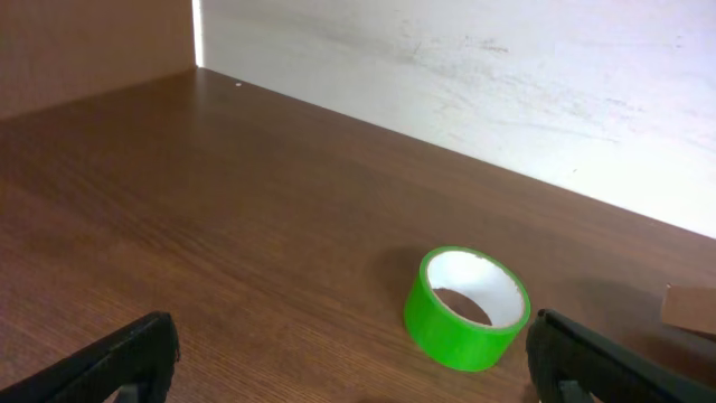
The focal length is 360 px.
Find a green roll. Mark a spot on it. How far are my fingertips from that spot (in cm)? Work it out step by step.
Where the fingertips would meet: at (355, 331), depth: about 9.5 cm
Green roll: at (463, 343), depth: about 26.2 cm
Forward = object depth - fingertip depth = 26.2 - 9.5 = 16.7 cm
Right of the fingertips: about 7.6 cm
Down from the fingertips: about 6.8 cm
Straight-line distance = sqrt(forward^2 + right^2 + down^2) = sqrt(16.7^2 + 7.6^2 + 6.8^2) = 19.6 cm
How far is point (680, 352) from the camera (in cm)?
34.0
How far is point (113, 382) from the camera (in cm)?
7.1
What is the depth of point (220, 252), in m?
0.331
